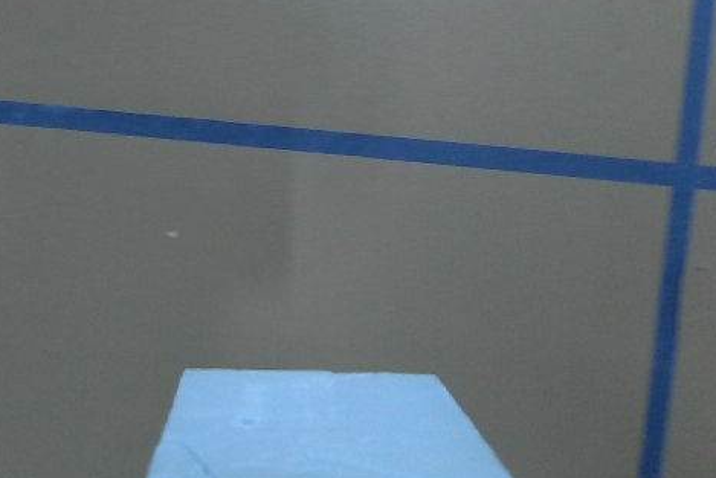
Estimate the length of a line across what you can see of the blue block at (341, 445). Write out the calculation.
True size ≈ 5.9 cm
Edge pixels: (159, 445), (486, 445)
Apparent size = 486 - 159 = 327 px
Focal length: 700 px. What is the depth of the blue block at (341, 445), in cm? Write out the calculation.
Distance = focal length * true size / apparent size = 700 * 5.9 / 327 = 12.6 cm
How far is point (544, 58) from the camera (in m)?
0.303
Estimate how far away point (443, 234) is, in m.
0.301
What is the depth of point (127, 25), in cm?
30.4
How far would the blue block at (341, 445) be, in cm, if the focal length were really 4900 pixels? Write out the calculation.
Distance = focal length * true size / apparent size = 4900 * 5.9 / 327 = 88.4 cm
